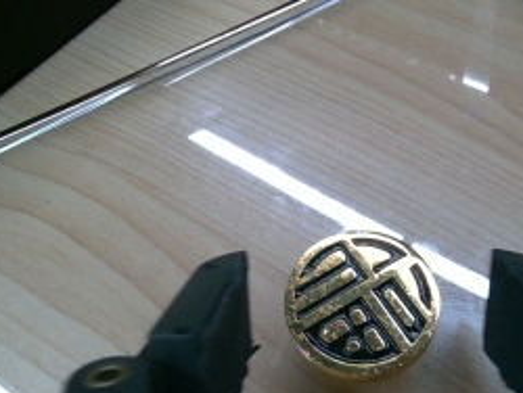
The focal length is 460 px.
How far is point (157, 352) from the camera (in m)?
0.07
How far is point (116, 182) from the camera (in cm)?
15.0
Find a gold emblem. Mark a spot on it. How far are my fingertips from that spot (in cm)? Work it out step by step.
Where the fingertips would meet: at (365, 277), depth ~ 11.2 cm
Gold emblem: at (362, 302), depth ~ 9.7 cm
Forward = object depth - fingertip depth = 9.7 - 11.2 = -1.5 cm
Right of the fingertips ~ -0.2 cm
Down from the fingertips ~ 0.4 cm
Distance = sqrt(forward**2 + right**2 + down**2) = sqrt((-1.5)**2 + (-0.2)**2 + 0.4**2) = 1.6 cm
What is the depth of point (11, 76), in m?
0.17
